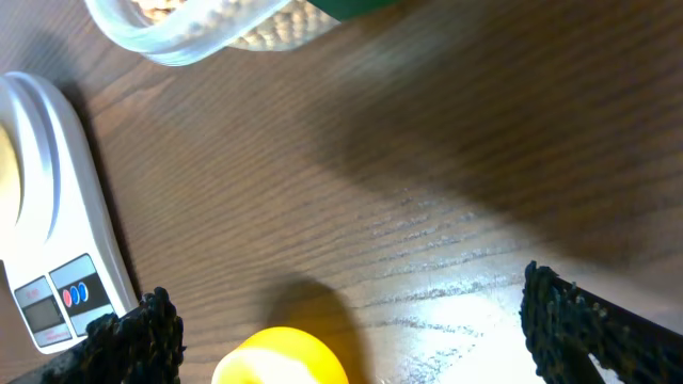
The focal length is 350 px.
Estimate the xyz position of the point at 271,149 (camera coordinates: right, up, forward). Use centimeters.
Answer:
(-3.4, 2.1, 17.8)

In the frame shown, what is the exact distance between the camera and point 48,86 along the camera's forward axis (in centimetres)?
25.1

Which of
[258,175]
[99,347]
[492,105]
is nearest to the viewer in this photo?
[99,347]

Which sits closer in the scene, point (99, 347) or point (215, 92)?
point (99, 347)

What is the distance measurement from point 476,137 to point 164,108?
18.5 centimetres

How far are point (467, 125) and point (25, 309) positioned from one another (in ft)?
1.253

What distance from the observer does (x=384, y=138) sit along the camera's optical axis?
0.148m

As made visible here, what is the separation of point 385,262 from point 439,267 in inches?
0.92

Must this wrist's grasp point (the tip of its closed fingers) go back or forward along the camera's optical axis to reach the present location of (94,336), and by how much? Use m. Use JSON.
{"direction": "back", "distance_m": 0.023}

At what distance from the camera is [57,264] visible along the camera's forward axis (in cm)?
25.6

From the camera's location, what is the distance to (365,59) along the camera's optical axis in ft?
0.490

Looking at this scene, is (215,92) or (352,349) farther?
(215,92)

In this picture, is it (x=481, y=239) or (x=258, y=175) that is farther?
(x=258, y=175)

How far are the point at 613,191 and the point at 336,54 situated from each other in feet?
0.387

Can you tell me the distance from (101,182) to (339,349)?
215mm

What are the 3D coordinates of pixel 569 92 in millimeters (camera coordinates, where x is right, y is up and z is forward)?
(78, 33, 116)

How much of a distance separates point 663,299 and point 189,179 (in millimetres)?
222

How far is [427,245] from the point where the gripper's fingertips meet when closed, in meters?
0.062

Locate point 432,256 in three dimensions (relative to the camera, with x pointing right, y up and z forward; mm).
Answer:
(39, -27, 143)

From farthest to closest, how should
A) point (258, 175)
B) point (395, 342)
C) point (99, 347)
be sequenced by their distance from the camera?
point (258, 175)
point (395, 342)
point (99, 347)

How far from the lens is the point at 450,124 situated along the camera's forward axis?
135mm

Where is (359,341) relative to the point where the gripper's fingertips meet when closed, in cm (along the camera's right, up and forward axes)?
(1.0, -3.7, 6.8)

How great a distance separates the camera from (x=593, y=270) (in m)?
0.117

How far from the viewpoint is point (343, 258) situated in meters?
0.163

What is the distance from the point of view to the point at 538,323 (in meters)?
0.077

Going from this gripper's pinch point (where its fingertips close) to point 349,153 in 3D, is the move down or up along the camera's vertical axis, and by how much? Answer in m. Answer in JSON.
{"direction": "up", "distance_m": 0.052}

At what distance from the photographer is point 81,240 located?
23.6 centimetres
